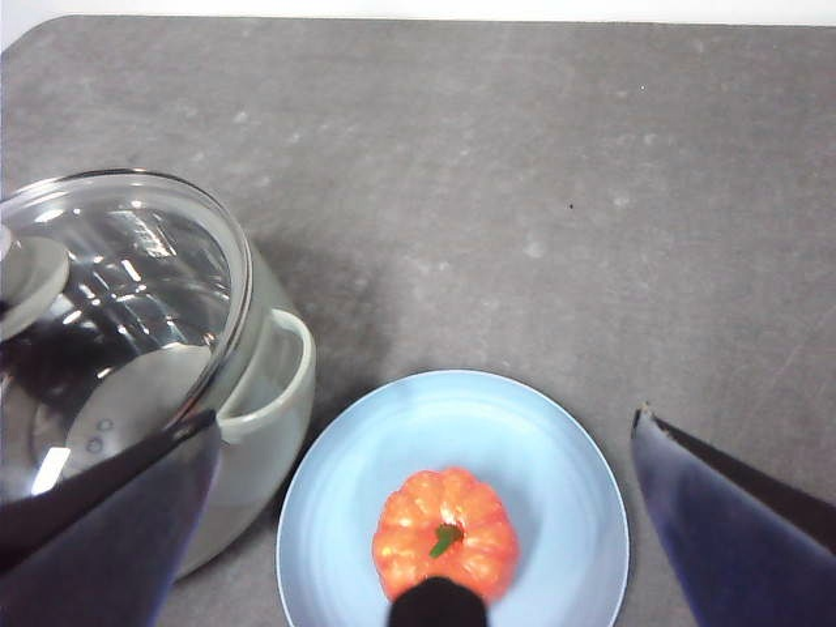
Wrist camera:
According to the wrist camera, the pumpkin at <444, 529> sits relative to the claw's center line at 13.9 centimetres down.
To be in line with the pumpkin at <444, 529>, the fingertips should slide 0.9 centimetres right.
Along the gripper's pointing direction, the pumpkin at <444, 529> lies ahead of the fingertips by 12.4 centimetres.
